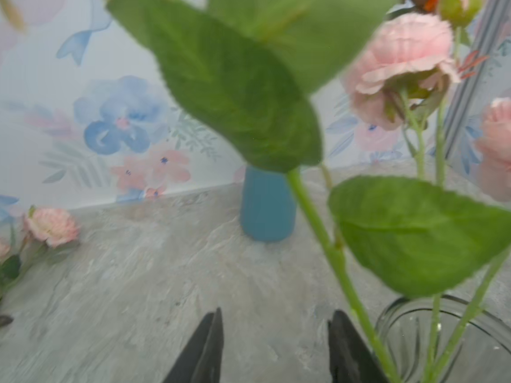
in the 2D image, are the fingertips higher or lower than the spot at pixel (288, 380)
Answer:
In the 2D image, the fingertips appear higher than the spot at pixel (288, 380).
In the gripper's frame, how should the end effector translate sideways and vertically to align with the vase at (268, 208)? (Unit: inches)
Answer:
Move 0.2 inches left and 7.8 inches down.
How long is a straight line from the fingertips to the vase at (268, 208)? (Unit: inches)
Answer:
My estimate: 15.2 inches.
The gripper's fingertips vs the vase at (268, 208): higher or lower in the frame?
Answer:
In the frame, the gripper's fingertips appear lower than the vase at (268, 208).
